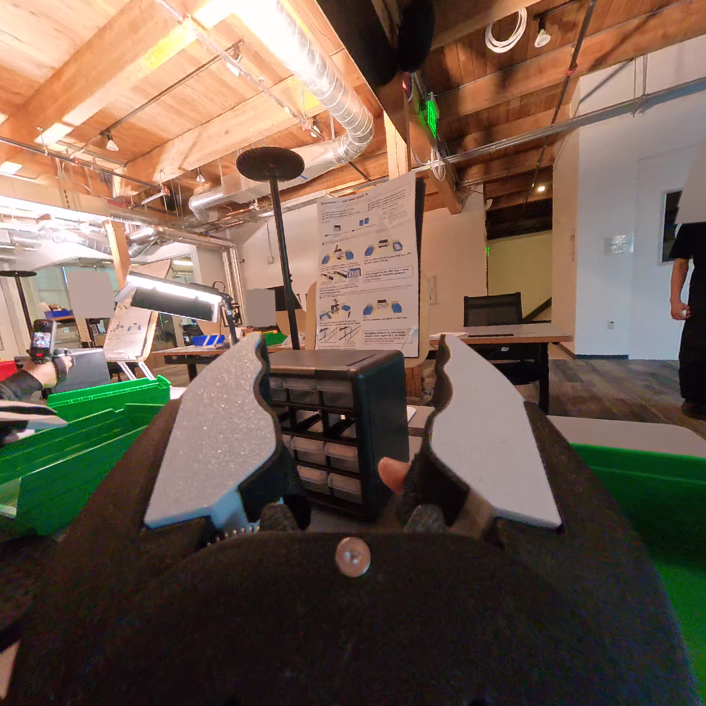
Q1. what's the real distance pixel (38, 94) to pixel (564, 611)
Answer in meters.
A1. 5.09 m

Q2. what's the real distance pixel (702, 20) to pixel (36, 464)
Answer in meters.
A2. 5.38 m

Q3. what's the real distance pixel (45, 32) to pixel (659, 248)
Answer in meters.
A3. 6.43 m

